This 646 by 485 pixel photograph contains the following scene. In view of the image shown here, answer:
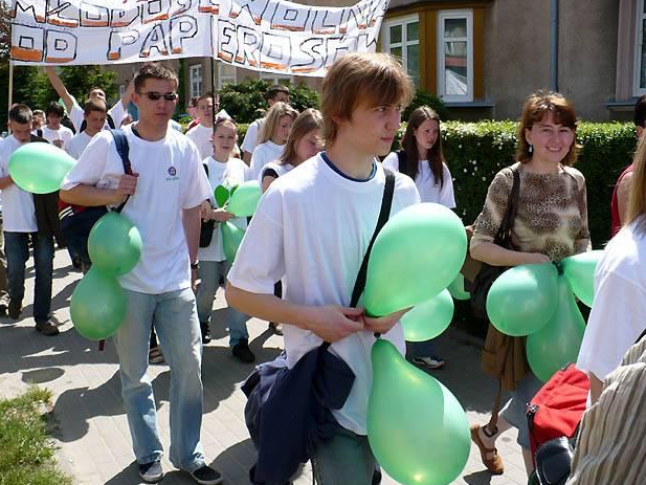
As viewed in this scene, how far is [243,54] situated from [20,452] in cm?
434

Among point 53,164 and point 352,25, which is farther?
point 352,25

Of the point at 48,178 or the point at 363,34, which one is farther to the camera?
the point at 363,34

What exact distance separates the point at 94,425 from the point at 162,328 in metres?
1.31

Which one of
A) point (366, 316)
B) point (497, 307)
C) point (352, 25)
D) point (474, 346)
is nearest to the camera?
point (366, 316)

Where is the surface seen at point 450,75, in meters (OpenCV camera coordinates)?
(2.77, -3.61, 16.14)

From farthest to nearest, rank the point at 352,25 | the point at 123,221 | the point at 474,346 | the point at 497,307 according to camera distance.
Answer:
the point at 352,25 > the point at 474,346 > the point at 123,221 > the point at 497,307

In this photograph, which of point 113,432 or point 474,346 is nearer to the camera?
point 113,432

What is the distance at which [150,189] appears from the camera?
12.7ft

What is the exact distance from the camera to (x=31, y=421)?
4700mm

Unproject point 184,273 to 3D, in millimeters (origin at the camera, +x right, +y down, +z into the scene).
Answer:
(-730, 166, 3932)

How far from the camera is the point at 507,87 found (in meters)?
14.9

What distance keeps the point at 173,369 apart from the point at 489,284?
1677 mm

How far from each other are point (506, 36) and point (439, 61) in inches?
67.3

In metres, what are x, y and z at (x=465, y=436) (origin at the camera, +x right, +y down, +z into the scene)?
(0.41, 0.56, 2.14)

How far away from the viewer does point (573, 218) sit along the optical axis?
3.47m

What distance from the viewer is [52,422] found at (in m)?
4.86

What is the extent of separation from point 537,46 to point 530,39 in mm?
286

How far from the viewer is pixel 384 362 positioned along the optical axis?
7.28 ft

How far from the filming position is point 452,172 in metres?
6.56

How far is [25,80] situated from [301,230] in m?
29.7

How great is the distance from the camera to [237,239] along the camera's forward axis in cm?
566

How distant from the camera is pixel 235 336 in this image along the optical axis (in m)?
6.03
